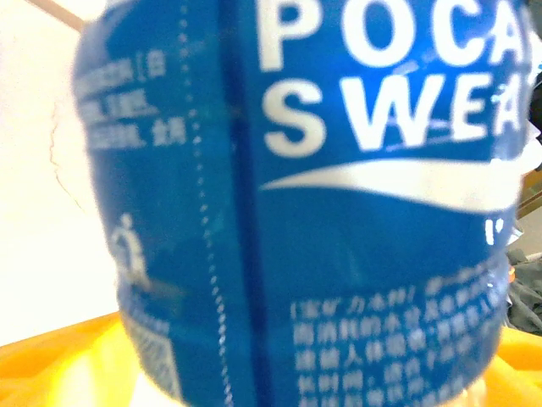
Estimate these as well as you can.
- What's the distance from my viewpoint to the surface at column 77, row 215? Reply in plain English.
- 35 cm or so.
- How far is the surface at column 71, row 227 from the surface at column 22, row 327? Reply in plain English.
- They're about 10 cm apart.
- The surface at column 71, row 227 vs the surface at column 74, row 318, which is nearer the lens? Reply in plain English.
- Looks like the surface at column 74, row 318.
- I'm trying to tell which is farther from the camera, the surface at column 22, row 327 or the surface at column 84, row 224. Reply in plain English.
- Farther: the surface at column 84, row 224
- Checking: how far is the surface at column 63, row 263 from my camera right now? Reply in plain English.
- It's roughly 31 cm from the lens.
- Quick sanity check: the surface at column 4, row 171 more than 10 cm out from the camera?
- yep
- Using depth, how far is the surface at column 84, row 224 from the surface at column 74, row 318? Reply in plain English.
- About 10 cm, straight-line.
